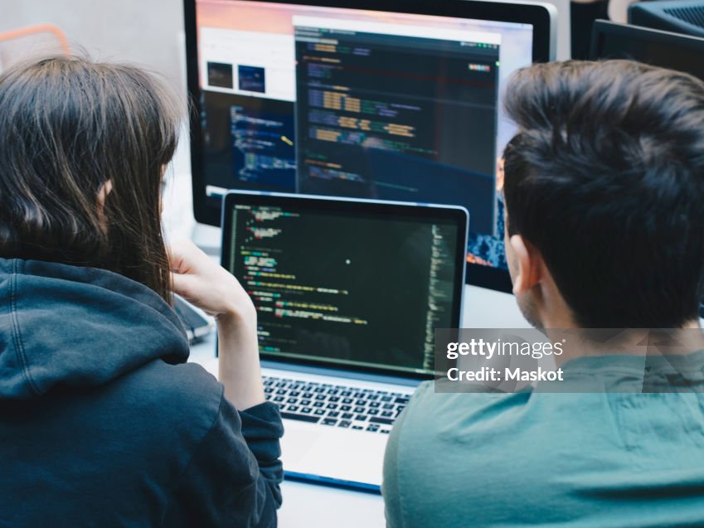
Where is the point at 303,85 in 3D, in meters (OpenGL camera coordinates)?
(-0.08, 0.28, -1.38)

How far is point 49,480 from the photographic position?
76 cm

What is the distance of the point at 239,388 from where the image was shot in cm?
104

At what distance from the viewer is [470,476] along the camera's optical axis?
0.68 metres

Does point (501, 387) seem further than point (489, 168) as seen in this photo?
No

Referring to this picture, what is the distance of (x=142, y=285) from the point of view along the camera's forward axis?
84 cm

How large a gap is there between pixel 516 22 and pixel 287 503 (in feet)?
2.30

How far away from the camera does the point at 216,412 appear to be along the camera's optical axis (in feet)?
2.67

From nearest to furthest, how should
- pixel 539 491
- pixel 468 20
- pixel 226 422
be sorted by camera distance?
pixel 539 491
pixel 226 422
pixel 468 20

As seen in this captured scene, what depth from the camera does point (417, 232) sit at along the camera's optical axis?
4.02 feet

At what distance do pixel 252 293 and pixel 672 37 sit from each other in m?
0.69

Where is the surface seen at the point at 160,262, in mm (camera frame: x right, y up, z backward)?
(-199, 2, -906)

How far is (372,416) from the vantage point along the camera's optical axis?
3.81 feet

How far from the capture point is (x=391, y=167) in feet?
4.47

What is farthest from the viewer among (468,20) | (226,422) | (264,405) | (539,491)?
(468,20)

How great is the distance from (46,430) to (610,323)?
49 cm

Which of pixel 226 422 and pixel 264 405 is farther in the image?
pixel 264 405

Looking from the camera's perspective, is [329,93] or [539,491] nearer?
[539,491]

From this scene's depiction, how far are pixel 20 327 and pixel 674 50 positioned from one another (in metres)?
0.90

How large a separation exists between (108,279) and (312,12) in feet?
2.22

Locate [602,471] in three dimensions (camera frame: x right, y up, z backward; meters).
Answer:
(0.19, -0.15, -0.64)

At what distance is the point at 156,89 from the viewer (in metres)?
0.90

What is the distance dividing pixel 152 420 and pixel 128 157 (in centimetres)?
26
